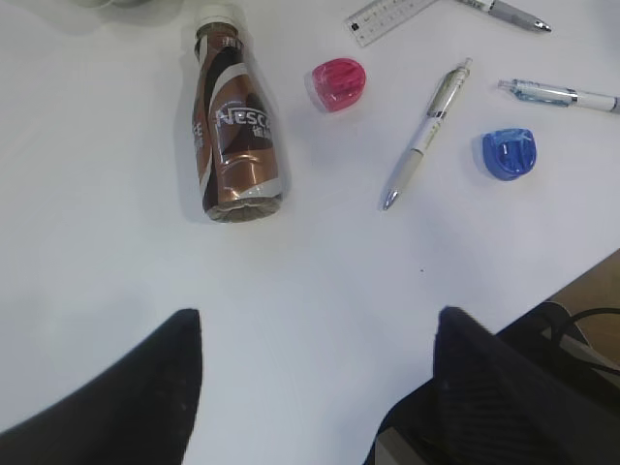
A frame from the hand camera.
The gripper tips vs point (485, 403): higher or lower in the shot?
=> In the shot, the gripper tips appear higher than point (485, 403).
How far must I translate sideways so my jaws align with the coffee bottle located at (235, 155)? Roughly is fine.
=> About 0.06 m to the left, I think.
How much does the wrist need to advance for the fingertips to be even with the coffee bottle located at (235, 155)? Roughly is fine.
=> 0.22 m from the fingertips.
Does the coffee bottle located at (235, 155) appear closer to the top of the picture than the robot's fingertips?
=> Yes.
